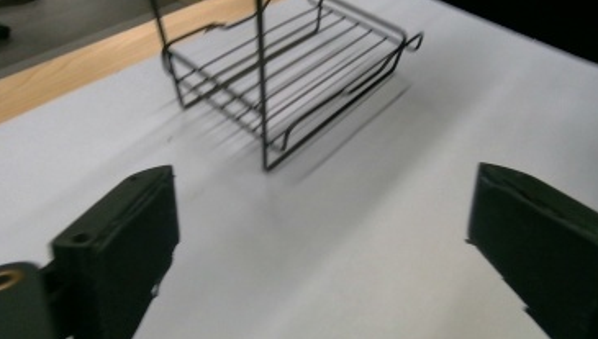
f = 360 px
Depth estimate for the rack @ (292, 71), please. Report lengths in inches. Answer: 14.7 inches
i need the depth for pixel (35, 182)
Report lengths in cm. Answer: 26.3 centimeters
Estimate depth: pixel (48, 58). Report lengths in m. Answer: 1.345 meters
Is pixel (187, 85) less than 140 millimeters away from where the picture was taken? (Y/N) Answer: N
